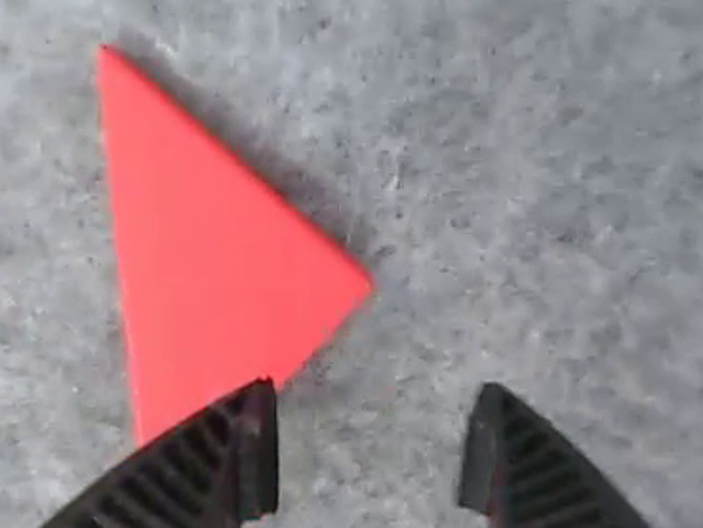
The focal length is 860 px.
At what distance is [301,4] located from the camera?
0.527ft

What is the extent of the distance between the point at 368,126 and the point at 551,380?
0.067 m

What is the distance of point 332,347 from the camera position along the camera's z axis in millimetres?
180

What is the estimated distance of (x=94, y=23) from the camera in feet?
0.524

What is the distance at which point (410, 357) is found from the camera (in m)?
0.182

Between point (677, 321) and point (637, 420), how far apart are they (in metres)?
0.023

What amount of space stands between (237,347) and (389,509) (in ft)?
0.172

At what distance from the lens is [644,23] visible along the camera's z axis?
166 millimetres

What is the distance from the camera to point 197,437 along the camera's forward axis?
110 mm

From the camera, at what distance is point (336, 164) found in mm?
170

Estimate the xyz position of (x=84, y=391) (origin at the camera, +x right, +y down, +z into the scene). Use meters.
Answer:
(-0.056, 0.027, 0.181)

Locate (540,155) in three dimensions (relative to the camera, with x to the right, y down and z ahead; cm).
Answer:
(3.7, -2.1, 17.2)

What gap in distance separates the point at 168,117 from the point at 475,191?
0.061m

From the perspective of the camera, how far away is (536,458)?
0.362ft

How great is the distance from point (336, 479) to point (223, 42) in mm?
95

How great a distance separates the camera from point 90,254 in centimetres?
17.3

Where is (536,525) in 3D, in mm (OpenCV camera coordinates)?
(21, 29, 98)
